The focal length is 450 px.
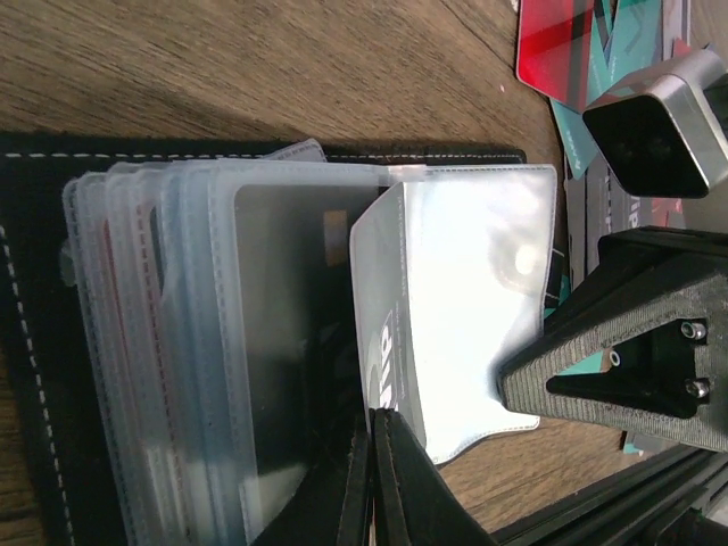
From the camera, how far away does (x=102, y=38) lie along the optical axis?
76 mm

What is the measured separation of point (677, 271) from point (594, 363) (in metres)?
0.051

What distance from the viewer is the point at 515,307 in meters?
0.151

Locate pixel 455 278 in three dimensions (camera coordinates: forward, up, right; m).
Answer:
(0.137, 0.000, 0.027)

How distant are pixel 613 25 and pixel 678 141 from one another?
0.102 meters

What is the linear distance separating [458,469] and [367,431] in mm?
97

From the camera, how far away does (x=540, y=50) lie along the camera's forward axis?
16.9 cm

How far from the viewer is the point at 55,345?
74 mm

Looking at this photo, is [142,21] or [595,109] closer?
[142,21]

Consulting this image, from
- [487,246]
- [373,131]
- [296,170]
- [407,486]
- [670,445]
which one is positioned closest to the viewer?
[407,486]

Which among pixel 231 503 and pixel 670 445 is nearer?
pixel 231 503

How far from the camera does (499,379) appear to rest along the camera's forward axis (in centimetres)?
15.5

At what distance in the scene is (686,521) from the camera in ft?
1.252

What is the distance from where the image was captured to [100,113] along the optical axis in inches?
3.02

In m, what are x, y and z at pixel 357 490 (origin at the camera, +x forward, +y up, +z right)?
(0.064, -0.031, -0.002)

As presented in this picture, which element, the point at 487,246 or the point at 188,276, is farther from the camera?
the point at 487,246

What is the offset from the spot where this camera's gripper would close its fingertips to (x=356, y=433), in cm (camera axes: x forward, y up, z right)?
(-1.5, 0.6, -0.3)

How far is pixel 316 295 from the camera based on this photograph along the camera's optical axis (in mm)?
89

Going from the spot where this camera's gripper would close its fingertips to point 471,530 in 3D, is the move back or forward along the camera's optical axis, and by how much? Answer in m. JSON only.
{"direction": "back", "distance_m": 0.043}

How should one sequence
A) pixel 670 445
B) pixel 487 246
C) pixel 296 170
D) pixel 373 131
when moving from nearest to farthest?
pixel 296 170
pixel 373 131
pixel 487 246
pixel 670 445

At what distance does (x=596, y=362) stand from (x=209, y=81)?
169 millimetres

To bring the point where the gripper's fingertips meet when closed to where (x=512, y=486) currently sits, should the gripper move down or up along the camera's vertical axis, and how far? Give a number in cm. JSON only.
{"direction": "down", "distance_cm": 5.6}

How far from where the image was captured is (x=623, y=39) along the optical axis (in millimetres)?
219

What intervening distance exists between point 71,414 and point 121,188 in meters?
0.041

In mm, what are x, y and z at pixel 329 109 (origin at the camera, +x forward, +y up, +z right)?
(109, 41, -10)

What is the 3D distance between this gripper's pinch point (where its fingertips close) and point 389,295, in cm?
3.5
